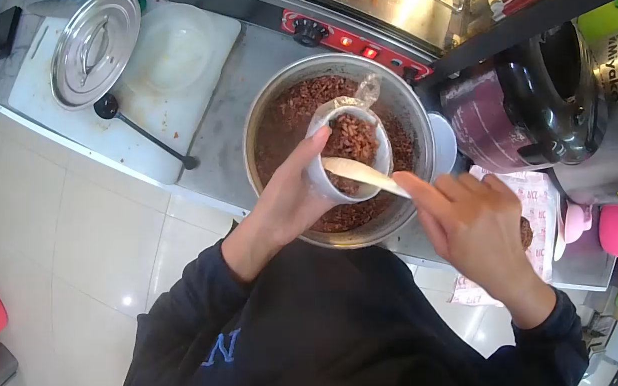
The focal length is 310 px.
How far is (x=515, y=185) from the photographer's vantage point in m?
0.526

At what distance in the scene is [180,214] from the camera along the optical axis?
1277mm

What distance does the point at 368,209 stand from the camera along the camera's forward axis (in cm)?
44.6

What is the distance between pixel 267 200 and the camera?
0.933 ft

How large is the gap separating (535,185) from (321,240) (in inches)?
19.71

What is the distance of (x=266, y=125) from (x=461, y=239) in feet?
0.946

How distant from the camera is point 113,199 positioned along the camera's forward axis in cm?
120.0

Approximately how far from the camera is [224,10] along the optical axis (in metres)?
0.428

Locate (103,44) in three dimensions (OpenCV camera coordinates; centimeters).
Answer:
(-35.4, -24.2, 39.6)

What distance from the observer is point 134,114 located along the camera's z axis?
1.376 feet

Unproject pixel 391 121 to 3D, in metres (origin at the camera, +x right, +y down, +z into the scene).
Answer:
(0.117, -0.099, 0.418)

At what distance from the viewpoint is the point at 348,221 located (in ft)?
1.429

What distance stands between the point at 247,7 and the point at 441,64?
1.055ft

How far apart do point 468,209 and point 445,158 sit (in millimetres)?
288

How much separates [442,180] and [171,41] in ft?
1.431

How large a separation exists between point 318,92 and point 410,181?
8.34 inches

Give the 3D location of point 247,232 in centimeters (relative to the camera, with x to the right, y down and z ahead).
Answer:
(-6.0, 4.0, 30.0)

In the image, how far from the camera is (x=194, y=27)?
418 mm
